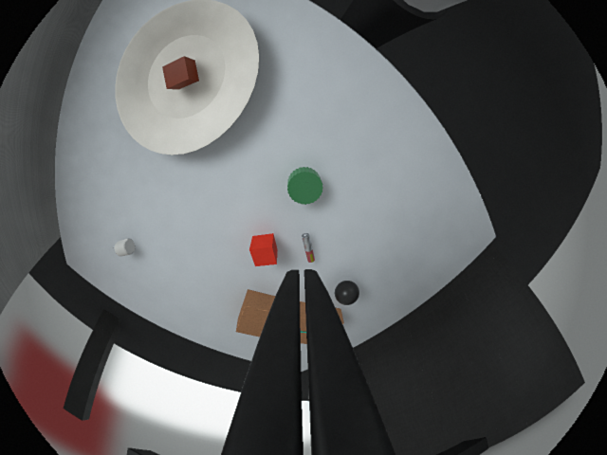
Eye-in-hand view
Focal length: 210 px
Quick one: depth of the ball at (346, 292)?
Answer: 29.3 cm
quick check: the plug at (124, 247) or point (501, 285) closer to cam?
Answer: the plug at (124, 247)
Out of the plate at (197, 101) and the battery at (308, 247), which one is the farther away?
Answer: the battery
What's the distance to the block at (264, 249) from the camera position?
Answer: 24.3 cm
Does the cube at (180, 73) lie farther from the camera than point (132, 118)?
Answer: no
